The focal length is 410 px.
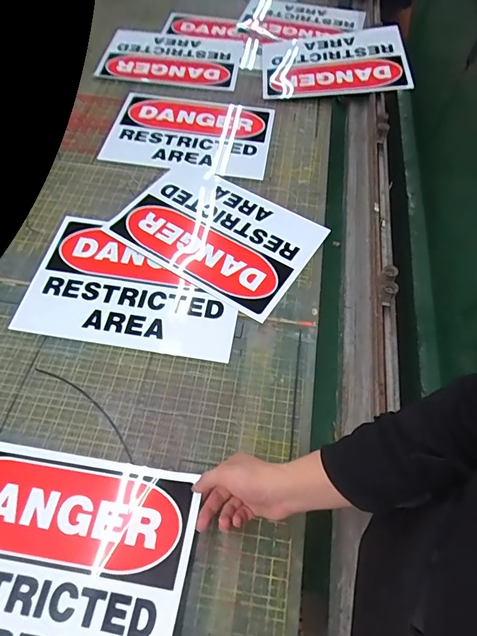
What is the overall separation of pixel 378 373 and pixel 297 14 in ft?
3.86

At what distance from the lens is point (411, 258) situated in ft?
5.70

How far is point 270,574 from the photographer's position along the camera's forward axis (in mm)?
492

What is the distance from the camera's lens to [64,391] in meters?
0.60

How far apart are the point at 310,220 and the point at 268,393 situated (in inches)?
14.41

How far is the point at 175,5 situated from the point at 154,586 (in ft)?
5.11

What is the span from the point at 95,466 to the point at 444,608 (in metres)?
0.44

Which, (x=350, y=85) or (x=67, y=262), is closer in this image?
(x=67, y=262)

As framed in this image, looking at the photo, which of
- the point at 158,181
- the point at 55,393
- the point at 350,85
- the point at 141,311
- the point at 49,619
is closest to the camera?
the point at 49,619

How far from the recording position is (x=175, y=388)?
612mm

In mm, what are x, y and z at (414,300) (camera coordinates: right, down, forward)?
(773, -78, 1799)

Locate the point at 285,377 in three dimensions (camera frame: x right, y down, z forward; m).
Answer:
(0.072, 0.090, 0.626)

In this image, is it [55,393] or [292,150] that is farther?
[292,150]

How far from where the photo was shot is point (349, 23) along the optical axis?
119.2cm

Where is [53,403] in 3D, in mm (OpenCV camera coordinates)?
(-269, 124, 594)

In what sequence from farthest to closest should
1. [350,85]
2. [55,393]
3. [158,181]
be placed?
1. [350,85]
2. [158,181]
3. [55,393]

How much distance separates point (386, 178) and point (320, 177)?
13.3cm

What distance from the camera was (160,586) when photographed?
0.47 meters

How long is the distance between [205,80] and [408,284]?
46.85 inches

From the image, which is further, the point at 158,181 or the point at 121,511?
the point at 158,181

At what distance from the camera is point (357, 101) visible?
3.293 feet

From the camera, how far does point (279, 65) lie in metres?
1.07

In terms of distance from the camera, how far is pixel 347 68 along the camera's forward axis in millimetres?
1023
